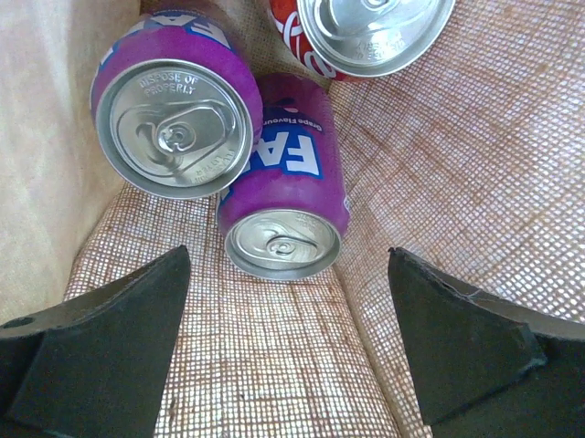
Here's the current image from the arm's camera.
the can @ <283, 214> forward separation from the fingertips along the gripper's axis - 0.8 cm.
